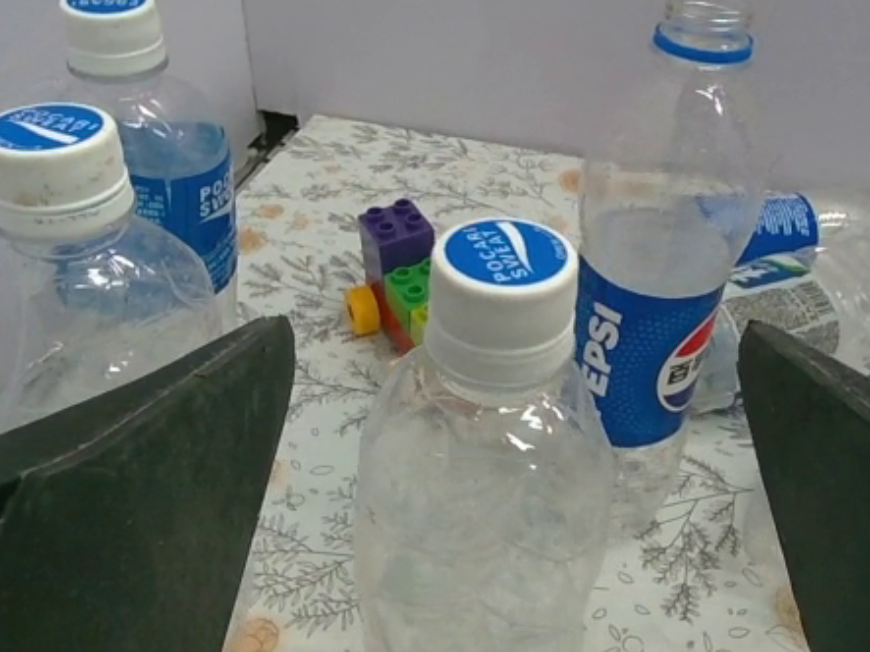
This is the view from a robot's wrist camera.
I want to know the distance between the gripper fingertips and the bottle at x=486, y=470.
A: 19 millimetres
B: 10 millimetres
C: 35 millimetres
C
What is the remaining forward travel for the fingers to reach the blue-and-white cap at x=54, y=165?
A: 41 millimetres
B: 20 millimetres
A
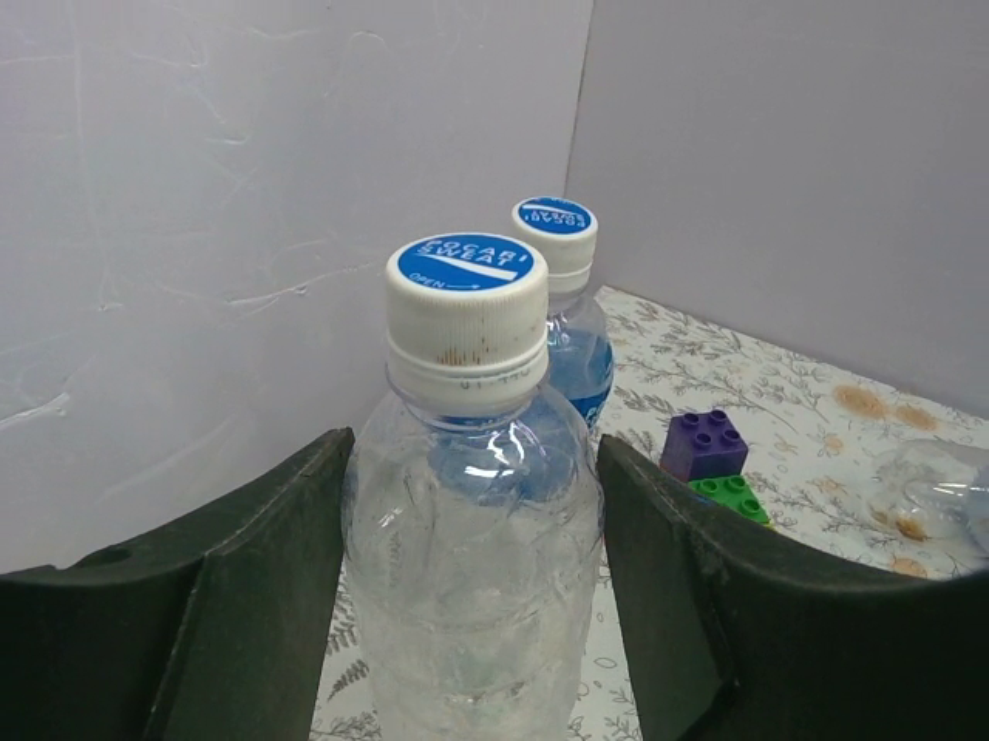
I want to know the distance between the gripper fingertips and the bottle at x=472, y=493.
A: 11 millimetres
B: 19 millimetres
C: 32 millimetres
C
